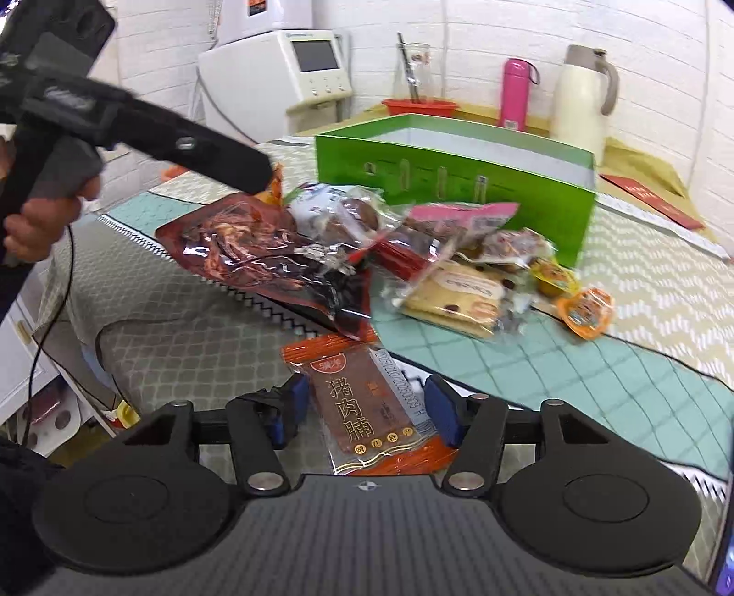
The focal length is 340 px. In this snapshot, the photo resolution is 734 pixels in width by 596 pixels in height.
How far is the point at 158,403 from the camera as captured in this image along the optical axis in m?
0.155

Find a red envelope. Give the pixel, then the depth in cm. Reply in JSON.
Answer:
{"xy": [651, 199], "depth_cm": 42.7}

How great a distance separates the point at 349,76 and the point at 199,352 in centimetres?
96.6

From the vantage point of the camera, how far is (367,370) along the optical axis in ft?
0.511

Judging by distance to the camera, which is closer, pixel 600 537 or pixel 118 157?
pixel 600 537

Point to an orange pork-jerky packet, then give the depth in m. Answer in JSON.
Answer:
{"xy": [367, 403], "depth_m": 0.142}

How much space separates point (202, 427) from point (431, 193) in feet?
0.877

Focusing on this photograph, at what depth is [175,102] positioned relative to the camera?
885 millimetres

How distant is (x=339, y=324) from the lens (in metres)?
0.189

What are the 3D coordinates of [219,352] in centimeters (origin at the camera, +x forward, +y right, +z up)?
(19.0, -8.9, -3.2)

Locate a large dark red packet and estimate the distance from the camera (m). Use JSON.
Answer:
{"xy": [270, 256], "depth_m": 0.209}

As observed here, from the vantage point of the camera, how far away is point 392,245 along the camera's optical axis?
0.732 ft

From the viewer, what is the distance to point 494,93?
69.3 centimetres

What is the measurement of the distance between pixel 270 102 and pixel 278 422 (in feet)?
3.007

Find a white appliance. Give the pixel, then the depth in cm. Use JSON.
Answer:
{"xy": [279, 78], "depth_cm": 72.0}

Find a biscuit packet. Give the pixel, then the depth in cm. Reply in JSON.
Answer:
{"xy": [463, 293], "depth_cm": 20.5}

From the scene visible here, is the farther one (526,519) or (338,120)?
(338,120)

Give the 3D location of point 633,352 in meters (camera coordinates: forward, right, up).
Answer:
(0.175, 0.176, -0.036)

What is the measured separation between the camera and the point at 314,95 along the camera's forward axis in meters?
0.762

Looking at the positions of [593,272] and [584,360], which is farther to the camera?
[593,272]

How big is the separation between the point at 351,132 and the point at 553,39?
616 millimetres

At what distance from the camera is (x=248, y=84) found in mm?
775
